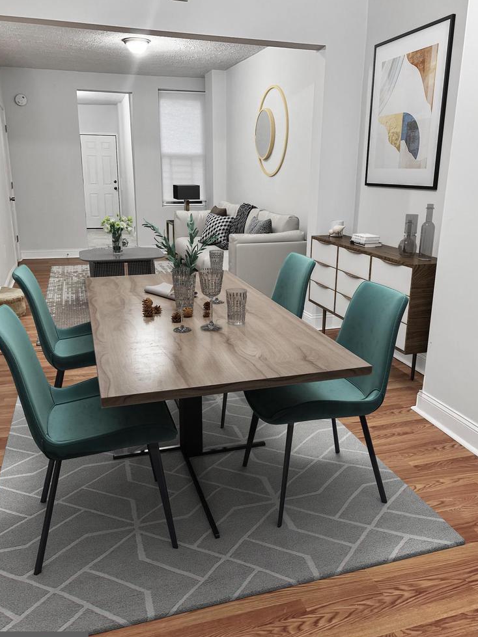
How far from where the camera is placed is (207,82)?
8.09m

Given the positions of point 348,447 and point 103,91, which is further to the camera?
point 103,91

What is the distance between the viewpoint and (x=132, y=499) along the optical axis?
2.24m

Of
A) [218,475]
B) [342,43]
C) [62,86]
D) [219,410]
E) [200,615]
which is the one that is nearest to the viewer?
[200,615]

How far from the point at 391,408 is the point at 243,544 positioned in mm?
1519

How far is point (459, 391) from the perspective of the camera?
2.74 m

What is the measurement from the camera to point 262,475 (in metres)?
2.42

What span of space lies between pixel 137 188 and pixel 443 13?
586 centimetres

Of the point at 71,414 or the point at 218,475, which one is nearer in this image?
the point at 71,414

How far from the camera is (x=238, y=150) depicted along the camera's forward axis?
294 inches

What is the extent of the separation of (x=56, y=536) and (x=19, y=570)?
19 centimetres

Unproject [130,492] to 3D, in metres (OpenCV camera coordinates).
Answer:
(-0.48, 0.77, 2.29)

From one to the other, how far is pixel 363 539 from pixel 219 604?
63cm

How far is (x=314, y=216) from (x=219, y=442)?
2.48 m

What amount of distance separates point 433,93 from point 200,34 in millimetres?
1675

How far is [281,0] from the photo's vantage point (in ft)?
12.5

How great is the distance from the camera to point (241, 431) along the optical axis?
2855mm

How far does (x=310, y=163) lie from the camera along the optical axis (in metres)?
4.69

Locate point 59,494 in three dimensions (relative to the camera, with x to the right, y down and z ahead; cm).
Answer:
(-79, 78, 228)

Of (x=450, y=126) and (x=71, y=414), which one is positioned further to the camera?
(x=450, y=126)

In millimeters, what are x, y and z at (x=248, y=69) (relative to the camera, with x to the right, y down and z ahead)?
(123, -3243, 6752)

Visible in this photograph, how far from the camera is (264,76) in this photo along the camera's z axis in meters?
6.18

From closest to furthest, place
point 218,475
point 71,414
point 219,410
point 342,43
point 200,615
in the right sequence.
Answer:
1. point 200,615
2. point 71,414
3. point 218,475
4. point 219,410
5. point 342,43
